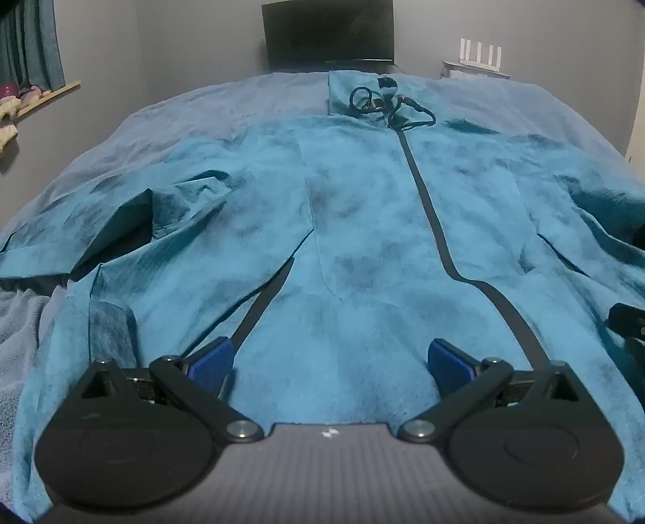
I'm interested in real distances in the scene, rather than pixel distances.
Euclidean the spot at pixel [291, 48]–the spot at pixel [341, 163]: 1758 mm
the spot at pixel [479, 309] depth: 203 mm
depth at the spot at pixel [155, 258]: 273 mm
